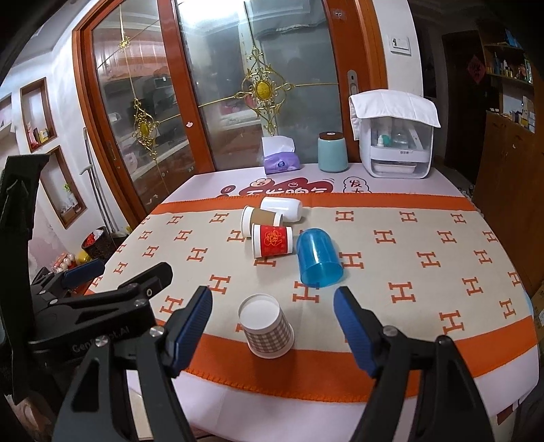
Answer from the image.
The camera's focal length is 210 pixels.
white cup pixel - <282, 207>
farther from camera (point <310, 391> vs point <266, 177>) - point <266, 177>
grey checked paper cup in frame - YES
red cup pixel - <272, 240>
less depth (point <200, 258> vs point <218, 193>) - point <200, 258>
